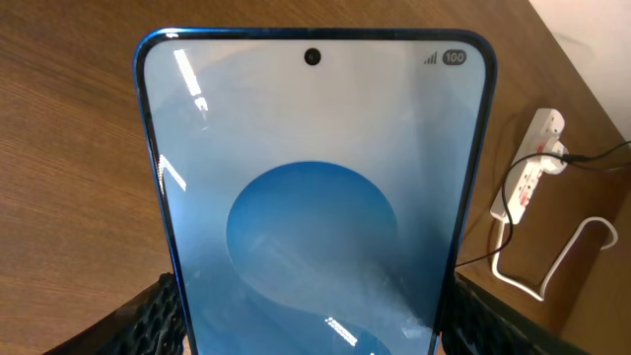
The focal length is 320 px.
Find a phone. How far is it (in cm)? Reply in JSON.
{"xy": [314, 124], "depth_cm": 7.6}
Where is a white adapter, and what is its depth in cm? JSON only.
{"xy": [544, 131], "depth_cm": 53.9}
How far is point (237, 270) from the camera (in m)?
0.087
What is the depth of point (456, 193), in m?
0.080
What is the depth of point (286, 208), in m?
0.082
